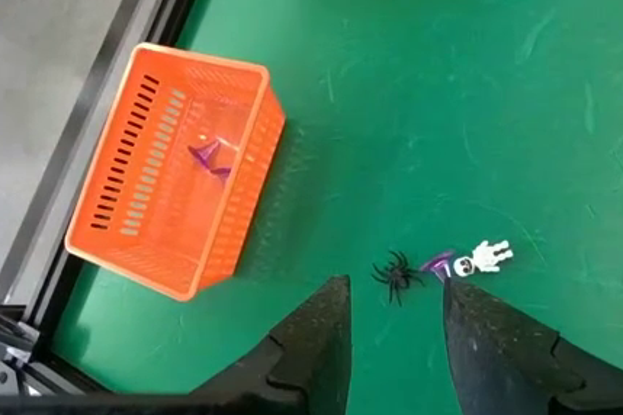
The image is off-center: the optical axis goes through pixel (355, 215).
What translation, in centimeters, carries the fingertip point onto the black spider? Express it along the camera axes: x right, y down, z forward.

(1.8, 1.9, 19.2)

